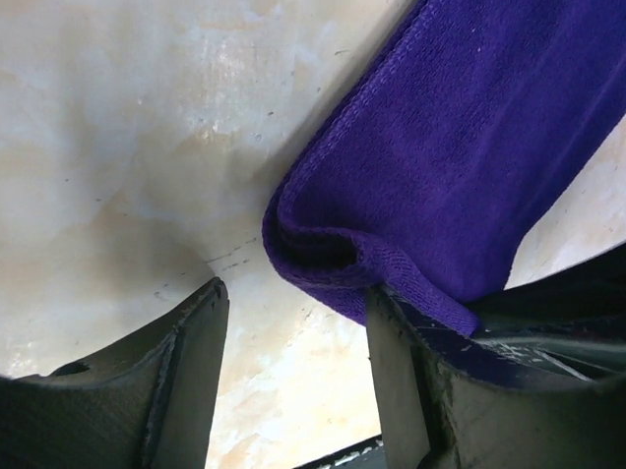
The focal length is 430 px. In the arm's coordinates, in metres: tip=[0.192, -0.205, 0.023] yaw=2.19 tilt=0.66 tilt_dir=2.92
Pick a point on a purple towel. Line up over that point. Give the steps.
Purple towel: at (503, 83)
Going straight down, the gripper lands at: (292, 286)
Gap right in the image: about 0.095 m
Gap up in the image: about 0.065 m
Image right, in the arm's axes = (cos(yaw), sin(yaw)) = (cos(2.19), sin(2.19)) = (-0.580, 0.814)
Image up, in the arm's axes = (-sin(yaw), cos(yaw)) = (-0.814, -0.580)
Move = gap right * image right + gap up * image up = 0.095 * (-0.580, 0.814) + 0.065 * (-0.814, -0.580) = (-0.108, 0.040) m
Target = tip + move = (0.192, -0.205) + (-0.108, 0.040) = (0.084, -0.165) m
Length of the move = sqrt((-0.108)^2 + 0.040^2) = 0.115 m
Lined up to begin with (within 0.02 m)? 0.115 >= 0.02, so no
